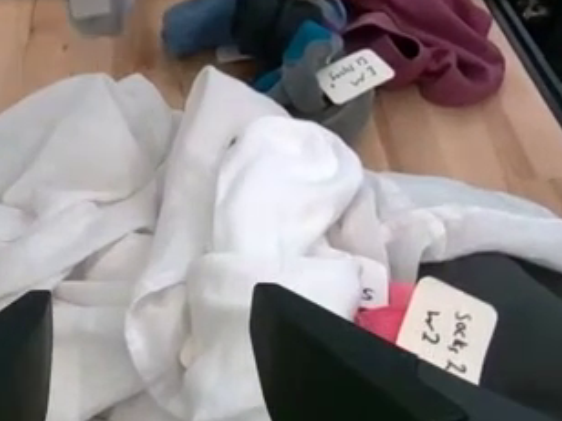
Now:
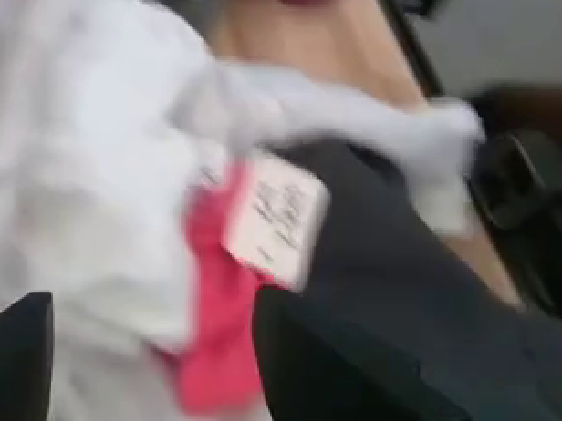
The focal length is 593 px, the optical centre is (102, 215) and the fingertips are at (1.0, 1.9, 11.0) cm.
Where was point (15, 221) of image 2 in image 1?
[179, 333]
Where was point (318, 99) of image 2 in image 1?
[483, 217]
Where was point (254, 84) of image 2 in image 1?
[413, 201]
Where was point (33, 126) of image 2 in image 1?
[195, 241]
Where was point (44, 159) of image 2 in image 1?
[206, 274]
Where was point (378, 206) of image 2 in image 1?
[560, 334]
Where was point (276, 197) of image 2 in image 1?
[442, 320]
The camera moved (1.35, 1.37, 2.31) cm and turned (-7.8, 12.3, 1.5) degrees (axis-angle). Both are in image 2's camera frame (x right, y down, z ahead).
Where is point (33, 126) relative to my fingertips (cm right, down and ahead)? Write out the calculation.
Match in image 1: (195, 241)
Lens distortion: small
With the camera's turn undone = (195, 241) rotated by (7.8, -12.3, -1.5) degrees = (66, 159)
Parallax in x = 66 - 33 = 33 px
Pixels from centre = 66 - 102 = -36 px
Depth = (focal length × move right - pixels from centre × move ahead) / parallax = (593 × 1.35 - (-36) × 2.31) / 33 = (800.55 - (-83.16)) / 33 = 883.71 / 33 = 26.8 cm
Right of the camera = (x - centre x) × depth / focal length = (33 - 102) × 26.8 / 593 = -3.1 cm
Down from the camera = (y - centre y) × depth / focal length = (126 - 215) × 26.8 / 593 = -4.0 cm
From the fingertips = (right, down, depth) - fingertips = (-3.1, -4.0, 26.8) - (1.0, 1.9, 11.0) = (-4.1, -5.9, 15.8) cm
Between the fingers? no
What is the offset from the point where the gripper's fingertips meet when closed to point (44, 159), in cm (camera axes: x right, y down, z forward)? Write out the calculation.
Match in image 1: (206, 274)
Lens distortion: small
With the camera's turn undone = (206, 274) rotated by (7.8, -12.3, -1.5) degrees = (78, 191)
Parallax in x = 78 - 44 = 34 px
Pixels from centre = 78 - 102 = -24 px
Depth = (focal length × move right - pixels from centre × move ahead) / parallax = (593 × 1.35 - (-24) × 2.31) / 34 = (800.55 - (-55.44)) / 34 = 855.99 / 34 = 25.2 cm
Right of the camera = (x - centre x) × depth / focal length = (44 - 102) × 25.2 / 593 = -2.5 cm
Down from the camera = (y - centre y) × depth / focal length = (159 - 215) × 25.2 / 593 = -2.4 cm
From the fingertips = (right, down, depth) - fingertips = (-2.5, -2.4, 25.2) - (1.0, 1.9, 11.0) = (-3.5, -4.3, 14.2) cm
Between the fingers? no
